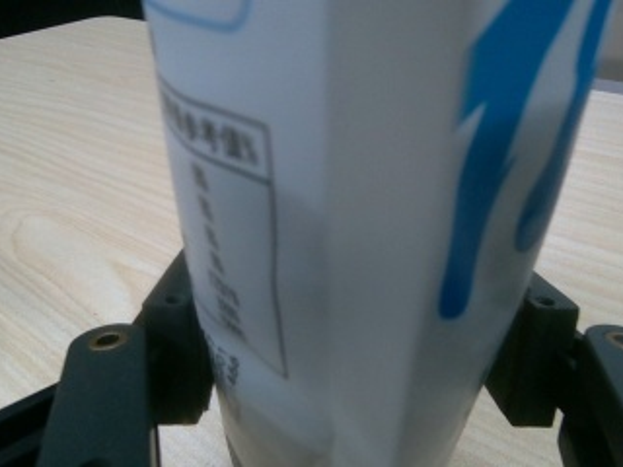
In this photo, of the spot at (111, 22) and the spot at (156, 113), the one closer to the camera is the spot at (156, 113).
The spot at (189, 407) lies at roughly 7.4 cm from the camera.
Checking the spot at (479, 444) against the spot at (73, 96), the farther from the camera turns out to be the spot at (73, 96).
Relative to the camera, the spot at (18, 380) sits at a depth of 14.3 cm.
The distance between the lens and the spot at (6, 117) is 31.3 cm.
